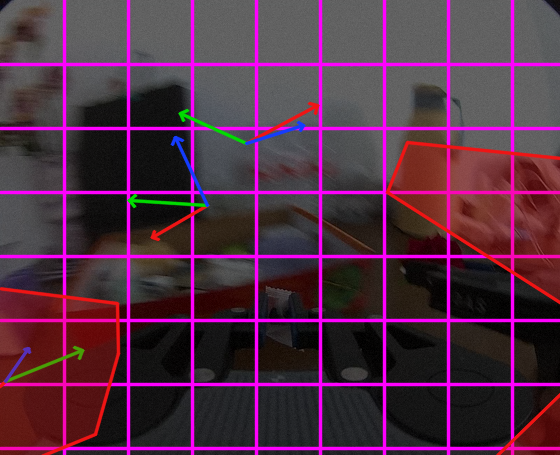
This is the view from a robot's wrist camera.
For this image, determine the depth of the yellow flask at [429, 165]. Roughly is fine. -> Approx. 42 centimetres.
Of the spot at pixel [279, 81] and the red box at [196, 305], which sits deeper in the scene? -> The spot at pixel [279, 81].
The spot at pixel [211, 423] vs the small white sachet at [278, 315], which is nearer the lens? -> The spot at pixel [211, 423].
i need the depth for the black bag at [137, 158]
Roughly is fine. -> Approx. 43 centimetres.
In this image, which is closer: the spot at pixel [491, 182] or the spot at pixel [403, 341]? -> The spot at pixel [403, 341].
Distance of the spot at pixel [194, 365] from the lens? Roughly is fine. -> Approx. 6 centimetres.
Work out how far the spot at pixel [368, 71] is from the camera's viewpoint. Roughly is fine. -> Approx. 53 centimetres.
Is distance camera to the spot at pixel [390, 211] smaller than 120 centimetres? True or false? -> True.
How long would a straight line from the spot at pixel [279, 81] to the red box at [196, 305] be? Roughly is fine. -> Approx. 51 centimetres.
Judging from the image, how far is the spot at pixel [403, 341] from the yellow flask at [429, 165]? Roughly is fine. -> Approx. 44 centimetres.
